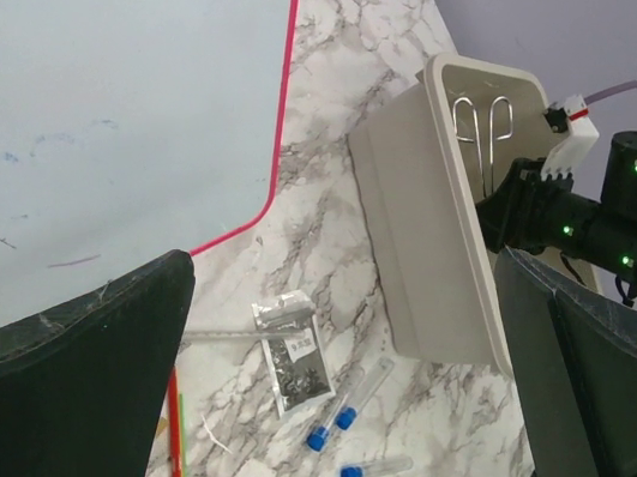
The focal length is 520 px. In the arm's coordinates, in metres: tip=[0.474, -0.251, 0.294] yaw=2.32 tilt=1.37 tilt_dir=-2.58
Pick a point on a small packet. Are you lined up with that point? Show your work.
Small packet: at (283, 314)
Going straight down, the gripper lands at: (72, 354)
Error right in the image ≈ 0.155 m
Error up in the image ≈ 0.047 m
Image right, in the arm's axes = (cos(yaw), sin(yaw)) = (cos(2.32), sin(2.32)) = (-0.681, 0.732)
Image up, in the arm's axes = (-sin(yaw), cos(yaw)) = (-0.732, -0.681)
Move = error right × image right + error up × image up = 0.155 × (-0.681, 0.732) + 0.047 × (-0.732, -0.681) = (-0.140, 0.081) m
New position = tip + move = (0.474, -0.251) + (-0.140, 0.081) = (0.334, -0.170) m
Distance to move = √((-0.140)² + 0.081²) = 0.162 m
Lined up (within 0.02 m)? 0.162 ≥ 0.02, so no
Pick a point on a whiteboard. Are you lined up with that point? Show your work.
Whiteboard: at (76, 24)
Going straight down, the gripper lands at: (72, 354)
Error right in the image ≈ -0.068 m
Error up in the image ≈ 0.121 m
Image right, in the arm's axes = (cos(yaw), sin(yaw)) = (cos(2.32), sin(2.32)) = (-0.681, 0.732)
Image up, in the arm's axes = (-sin(yaw), cos(yaw)) = (-0.732, -0.681)
Move = error right × image right + error up × image up = -0.068 × (-0.681, 0.732) + 0.121 × (-0.732, -0.681) = (-0.042, -0.132) m
New position = tip + move = (0.474, -0.251) + (-0.042, -0.132) = (0.432, -0.383) m
Distance to move = √((-0.042)² + (-0.132)²) = 0.139 m
Lined up (within 0.02 m)? 0.139 ≥ 0.02, so no
